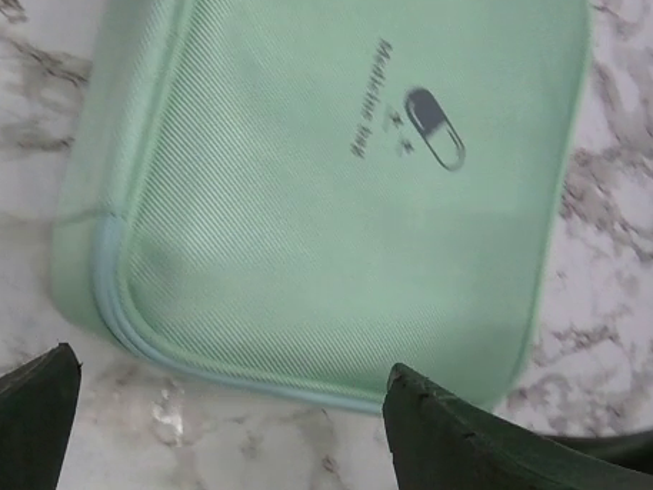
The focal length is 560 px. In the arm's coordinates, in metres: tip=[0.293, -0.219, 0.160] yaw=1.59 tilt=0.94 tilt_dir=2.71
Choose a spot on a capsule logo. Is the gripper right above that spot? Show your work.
Capsule logo: at (437, 127)
Spot straight below the gripper: (144, 349)
Offset right in the picture ≈ 0.135 m
Offset up in the picture ≈ 0.091 m
Picture right, in the arm's axes = (cos(yaw), sin(yaw)) = (cos(1.59), sin(1.59)) = (-0.019, 1.000)
Picture up, in the arm's axes = (-sin(yaw), cos(yaw)) = (-1.000, -0.019)
Move = offset right × picture right + offset up × picture up = 0.135 × (-0.019, 1.000) + 0.091 × (-1.000, -0.019) = (-0.094, 0.133) m
Target = tip + move = (0.293, -0.219) + (-0.094, 0.133) = (0.199, -0.086) m
Length of the move = √((-0.094)² + 0.133²) = 0.163 m
Lined up (within 0.02 m)? 0.163 ≥ 0.02, so no
